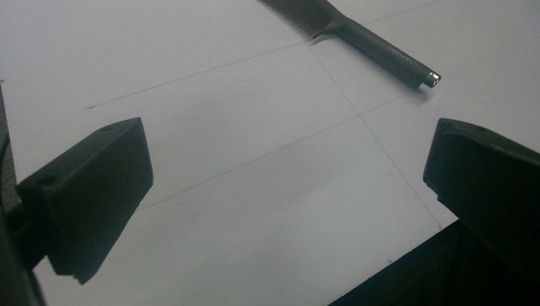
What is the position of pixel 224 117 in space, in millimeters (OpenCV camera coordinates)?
(-35, -27, 218)

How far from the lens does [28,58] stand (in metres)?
0.220

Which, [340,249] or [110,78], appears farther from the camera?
[110,78]

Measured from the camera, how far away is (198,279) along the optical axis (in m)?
0.165

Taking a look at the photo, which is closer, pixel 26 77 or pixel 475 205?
pixel 475 205

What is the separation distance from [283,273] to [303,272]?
13 mm

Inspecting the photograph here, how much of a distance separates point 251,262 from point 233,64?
0.536 feet

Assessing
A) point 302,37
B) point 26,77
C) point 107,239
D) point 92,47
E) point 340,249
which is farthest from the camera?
point 302,37

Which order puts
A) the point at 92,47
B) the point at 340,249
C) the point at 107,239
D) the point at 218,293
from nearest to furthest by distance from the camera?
1. the point at 107,239
2. the point at 218,293
3. the point at 340,249
4. the point at 92,47

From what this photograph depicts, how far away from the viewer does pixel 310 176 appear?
0.204 meters

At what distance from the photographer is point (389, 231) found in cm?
19.3

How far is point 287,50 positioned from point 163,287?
21.5cm

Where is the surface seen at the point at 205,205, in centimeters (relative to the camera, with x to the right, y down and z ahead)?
(-4.2, 3.6, 18.6)

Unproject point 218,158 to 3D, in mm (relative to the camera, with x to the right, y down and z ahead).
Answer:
(-37, 5, 202)

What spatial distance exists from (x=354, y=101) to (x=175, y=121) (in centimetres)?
15.1

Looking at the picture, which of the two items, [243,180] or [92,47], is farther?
[92,47]

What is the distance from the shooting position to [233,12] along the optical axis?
0.271m

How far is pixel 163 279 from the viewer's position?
16.3 cm

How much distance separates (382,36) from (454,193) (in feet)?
0.822

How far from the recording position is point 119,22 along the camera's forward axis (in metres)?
0.248

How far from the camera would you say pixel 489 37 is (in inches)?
11.74

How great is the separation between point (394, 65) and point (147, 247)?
246 millimetres

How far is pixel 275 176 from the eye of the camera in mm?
201
